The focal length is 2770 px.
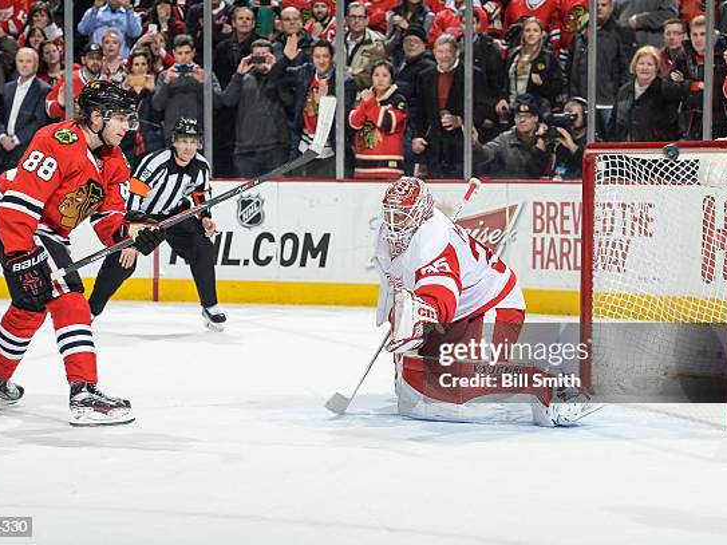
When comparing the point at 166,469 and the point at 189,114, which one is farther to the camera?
the point at 189,114

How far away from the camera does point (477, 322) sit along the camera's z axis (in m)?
9.21

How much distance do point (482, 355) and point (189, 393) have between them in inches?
71.7

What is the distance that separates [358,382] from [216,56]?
728 cm

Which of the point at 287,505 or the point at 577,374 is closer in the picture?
the point at 287,505

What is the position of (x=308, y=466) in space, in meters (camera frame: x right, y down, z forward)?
(-0.15, 0.55, 7.80)

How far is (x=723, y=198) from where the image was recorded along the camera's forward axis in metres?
11.6

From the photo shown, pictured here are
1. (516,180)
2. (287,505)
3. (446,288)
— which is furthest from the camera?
(516,180)

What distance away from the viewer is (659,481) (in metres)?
7.42

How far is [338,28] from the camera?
16.7 metres

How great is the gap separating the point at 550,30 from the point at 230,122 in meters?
2.20

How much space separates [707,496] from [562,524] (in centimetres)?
75

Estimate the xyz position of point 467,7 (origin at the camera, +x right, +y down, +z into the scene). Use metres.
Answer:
(0.61, -1.55, 16.24)

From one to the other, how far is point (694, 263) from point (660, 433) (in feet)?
9.39

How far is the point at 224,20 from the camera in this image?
17.2 meters

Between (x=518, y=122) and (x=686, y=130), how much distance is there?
1489 millimetres

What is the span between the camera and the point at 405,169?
54.8ft

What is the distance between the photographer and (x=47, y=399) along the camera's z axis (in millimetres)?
10119

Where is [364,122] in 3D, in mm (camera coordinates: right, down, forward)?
(8, -908, 16782)

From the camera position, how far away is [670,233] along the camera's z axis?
12757mm

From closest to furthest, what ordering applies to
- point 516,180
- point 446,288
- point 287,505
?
point 287,505 → point 446,288 → point 516,180

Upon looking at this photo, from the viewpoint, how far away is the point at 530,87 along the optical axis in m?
16.2

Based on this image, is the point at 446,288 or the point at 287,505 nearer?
the point at 287,505
